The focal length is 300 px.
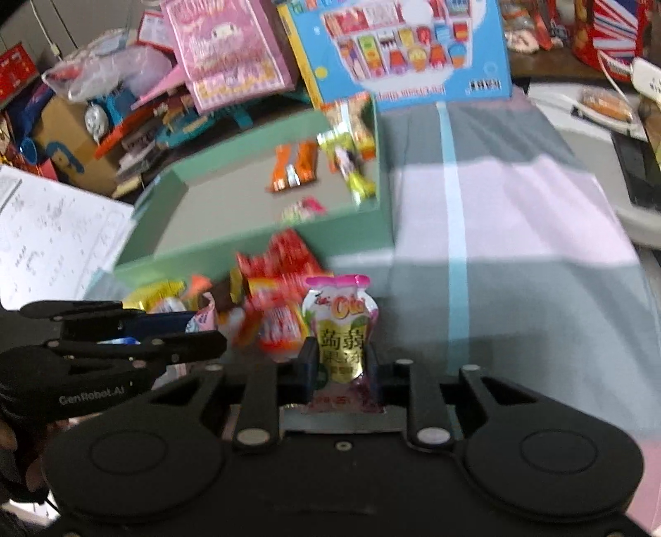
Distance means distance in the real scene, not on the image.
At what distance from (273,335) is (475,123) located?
35.4 cm

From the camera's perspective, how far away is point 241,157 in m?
0.457

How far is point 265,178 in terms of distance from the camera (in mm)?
422

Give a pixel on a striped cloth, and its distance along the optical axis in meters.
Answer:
(495, 248), 0.236 meters

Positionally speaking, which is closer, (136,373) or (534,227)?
(136,373)

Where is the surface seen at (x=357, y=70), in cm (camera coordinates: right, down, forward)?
(2.3, -31.5, 40.4)

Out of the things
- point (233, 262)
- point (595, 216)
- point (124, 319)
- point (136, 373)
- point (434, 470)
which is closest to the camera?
point (434, 470)

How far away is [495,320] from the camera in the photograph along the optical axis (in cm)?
20.3

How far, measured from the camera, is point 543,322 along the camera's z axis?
0.187 m

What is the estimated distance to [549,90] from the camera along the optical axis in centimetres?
40.1

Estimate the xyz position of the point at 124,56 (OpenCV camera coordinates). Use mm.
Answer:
(-524, -520, 454)

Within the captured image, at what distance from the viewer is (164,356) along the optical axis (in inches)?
5.35

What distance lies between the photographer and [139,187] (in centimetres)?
65.1

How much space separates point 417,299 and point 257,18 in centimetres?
46.1

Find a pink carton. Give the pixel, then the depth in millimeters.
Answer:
(227,53), 390 millimeters

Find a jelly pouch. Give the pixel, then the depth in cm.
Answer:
(341,326), 13.5 cm

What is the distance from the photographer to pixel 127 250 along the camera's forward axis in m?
0.370

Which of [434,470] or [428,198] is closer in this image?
[434,470]

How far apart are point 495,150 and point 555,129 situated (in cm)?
12.4

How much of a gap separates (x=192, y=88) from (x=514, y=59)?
649 millimetres

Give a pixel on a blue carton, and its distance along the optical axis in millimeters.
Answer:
(413, 49), 362 millimeters
